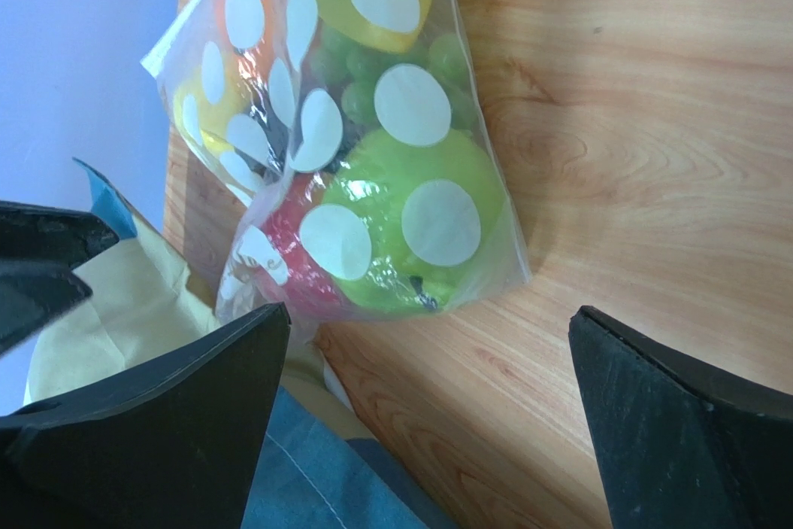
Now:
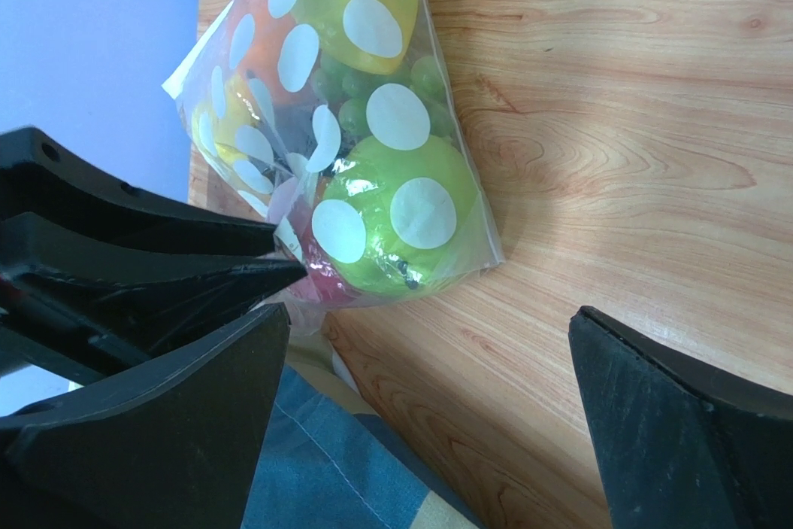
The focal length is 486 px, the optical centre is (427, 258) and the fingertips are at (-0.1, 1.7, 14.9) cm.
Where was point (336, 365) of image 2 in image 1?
[327, 378]
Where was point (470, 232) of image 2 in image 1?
[497, 244]
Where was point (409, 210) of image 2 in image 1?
[424, 219]
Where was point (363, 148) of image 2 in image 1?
[369, 143]
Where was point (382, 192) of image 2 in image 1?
[392, 197]
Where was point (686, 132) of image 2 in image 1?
[775, 133]
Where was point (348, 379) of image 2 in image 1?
[341, 395]
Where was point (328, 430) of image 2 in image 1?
[322, 465]
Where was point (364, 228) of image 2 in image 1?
[370, 239]
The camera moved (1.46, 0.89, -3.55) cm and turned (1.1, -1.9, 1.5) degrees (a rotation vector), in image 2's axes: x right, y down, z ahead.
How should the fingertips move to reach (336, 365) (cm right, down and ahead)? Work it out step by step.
Same point in image 1: (327, 378)
Lens distortion: small
Without the rotation = (327, 378) rotated by (-1.1, 1.9, -1.5) degrees = (347, 390)
Parallax in y = 390 − 365 = 25 px
Pixels from centre = 390 − 258 = 132 px
Depth = (focal length × move down − pixels from centre × move ahead) / parallax = (486 × 0.89 − 132 × (-3.55)) / 25 = (432.54 − (-468.6)) / 25 = 901.14 / 25 = 36.0 cm
Right of the camera = (x − centre x) × depth / focal length = (336 − 427) × 36.0 / 486 = -6.7 cm
Down from the camera = (y − centre y) × depth / focal length = (365 − 258) × 36.0 / 486 = 7.9 cm
From the fingertips = (right, down, depth) − fingertips = (-6.7, 7.9, 36.0) − (-0.1, 1.7, 14.9) = (-6.6, 6.2, 21.1) cm
Between the fingers? no
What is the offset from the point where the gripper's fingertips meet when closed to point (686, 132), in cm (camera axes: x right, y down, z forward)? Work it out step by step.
Same point in image 1: (775, 133)
Lens distortion: small
Without the rotation = (775, 133) rotated by (-1.1, 1.9, -1.5) degrees = (795, 131)
Parallax in x = 795 − 686 = 109 px
Pixels from centre = 795 − 427 = 368 px
Depth = (focal length × move right − pixels from centre × move ahead) / parallax = (486 × 1.46 − 368 × (-3.55)) / 109 = (709.56 − (-1306.4)) / 109 = 2015.96 / 109 = 18.5 cm
Right of the camera ≈ 10.0 cm
Down from the camera ≈ -4.9 cm
From the fingertips = (right, down, depth) − fingertips = (10.0, -4.9, 18.5) − (-0.1, 1.7, 14.9) = (10.1, -6.6, 3.6) cm
Between the fingers? no
